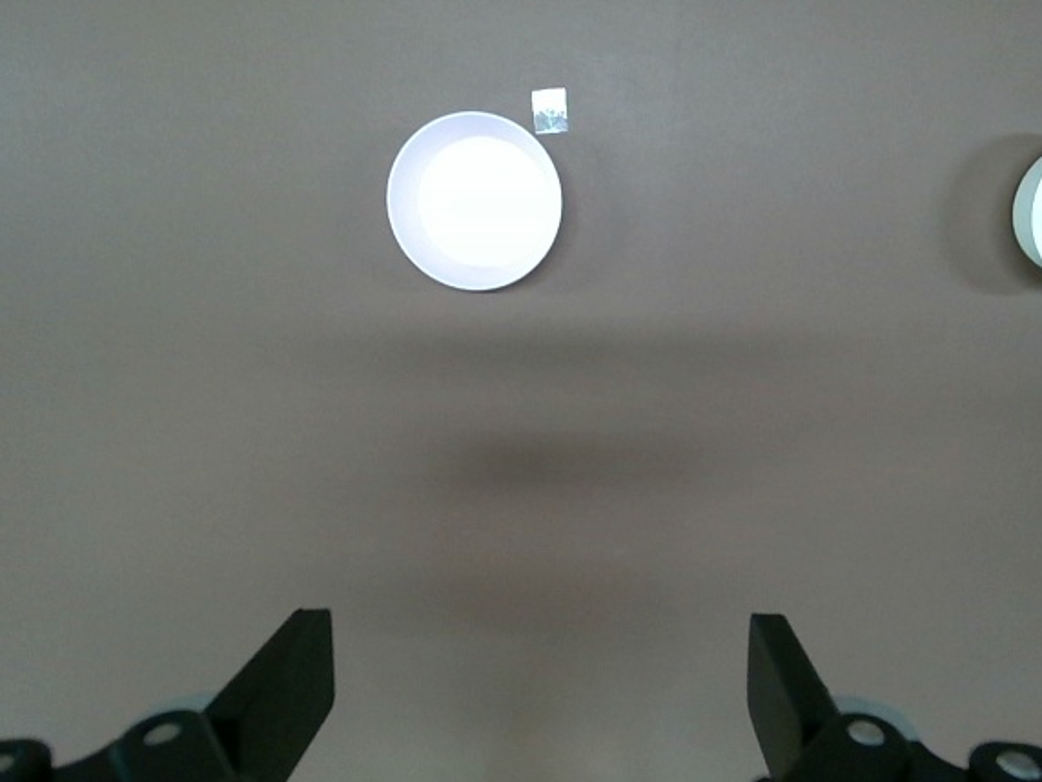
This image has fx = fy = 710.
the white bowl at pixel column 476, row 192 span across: 124 millimetres
